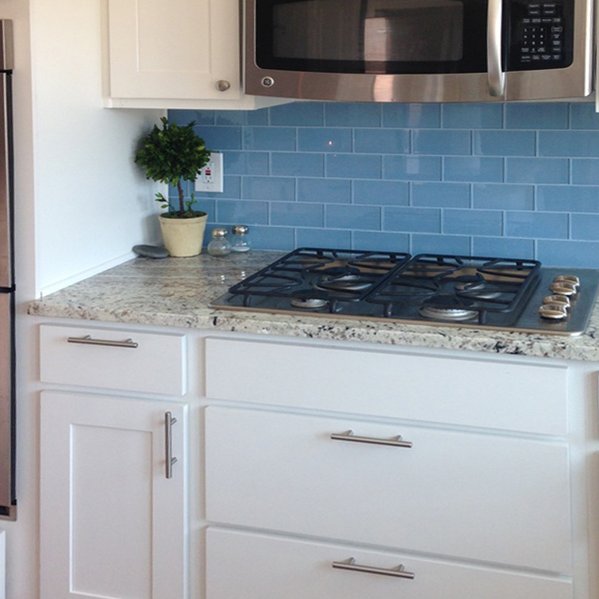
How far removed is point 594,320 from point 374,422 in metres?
0.50

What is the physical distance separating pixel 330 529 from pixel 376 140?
41.7 inches

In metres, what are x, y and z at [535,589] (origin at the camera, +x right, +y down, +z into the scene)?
(0.48, 0.58, 2.18)

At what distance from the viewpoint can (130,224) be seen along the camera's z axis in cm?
291

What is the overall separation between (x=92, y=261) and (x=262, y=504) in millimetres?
777

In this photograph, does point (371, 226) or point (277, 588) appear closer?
point (277, 588)

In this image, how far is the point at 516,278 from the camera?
2.55 meters

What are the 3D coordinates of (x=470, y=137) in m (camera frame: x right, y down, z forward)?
(0.44, -0.41, 2.75)

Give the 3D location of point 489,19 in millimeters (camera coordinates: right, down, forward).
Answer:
(400, -591, 2278)

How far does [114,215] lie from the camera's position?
2817 mm

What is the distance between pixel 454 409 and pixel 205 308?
58 centimetres

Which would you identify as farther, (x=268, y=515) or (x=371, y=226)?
(x=371, y=226)

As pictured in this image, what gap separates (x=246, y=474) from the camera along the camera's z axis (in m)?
2.36

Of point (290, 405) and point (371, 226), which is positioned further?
point (371, 226)

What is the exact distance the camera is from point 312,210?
2.93 metres

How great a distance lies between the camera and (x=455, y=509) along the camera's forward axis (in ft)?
7.26

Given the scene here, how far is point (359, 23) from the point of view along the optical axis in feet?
7.98

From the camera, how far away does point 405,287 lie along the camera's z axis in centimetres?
250

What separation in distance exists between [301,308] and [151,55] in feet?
2.59

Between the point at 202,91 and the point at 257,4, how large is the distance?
0.26 metres

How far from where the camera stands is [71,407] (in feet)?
8.11
